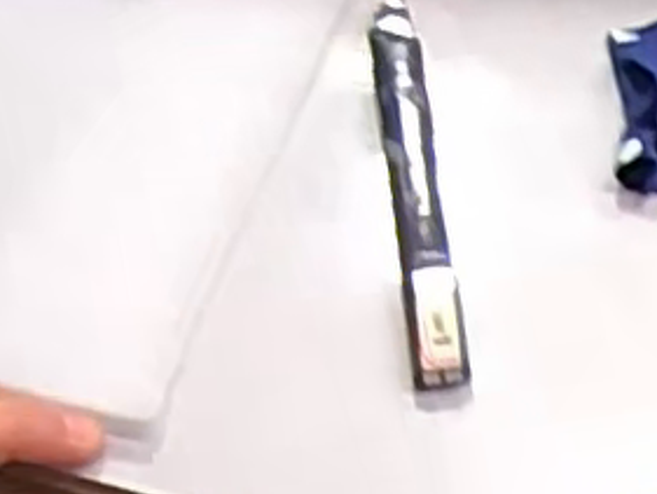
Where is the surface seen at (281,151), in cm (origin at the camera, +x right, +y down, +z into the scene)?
(-1.4, -2.8, 41.6)

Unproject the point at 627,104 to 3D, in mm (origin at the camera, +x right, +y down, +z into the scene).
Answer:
(87, -41, 405)

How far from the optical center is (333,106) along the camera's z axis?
0.422 meters

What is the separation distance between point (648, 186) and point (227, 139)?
0.408ft

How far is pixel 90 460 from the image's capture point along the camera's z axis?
13.94 inches

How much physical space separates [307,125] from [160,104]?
48mm

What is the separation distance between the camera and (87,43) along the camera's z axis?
0.449 m

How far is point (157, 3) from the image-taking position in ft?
1.484

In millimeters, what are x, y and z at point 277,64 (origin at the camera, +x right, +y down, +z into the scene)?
(-16, -56, 433)

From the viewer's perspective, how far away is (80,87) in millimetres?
441

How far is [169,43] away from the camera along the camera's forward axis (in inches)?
17.47

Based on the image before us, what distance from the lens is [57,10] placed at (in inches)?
18.04

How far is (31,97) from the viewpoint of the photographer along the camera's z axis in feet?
1.455

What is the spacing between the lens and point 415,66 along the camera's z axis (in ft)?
1.377

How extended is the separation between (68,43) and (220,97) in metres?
0.056
